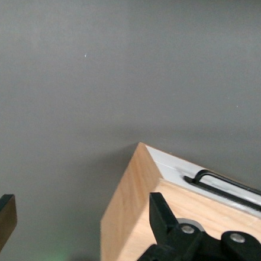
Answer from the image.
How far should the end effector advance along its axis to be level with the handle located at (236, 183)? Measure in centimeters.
28.1 centimeters
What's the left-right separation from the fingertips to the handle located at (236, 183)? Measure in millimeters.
285 millimeters right
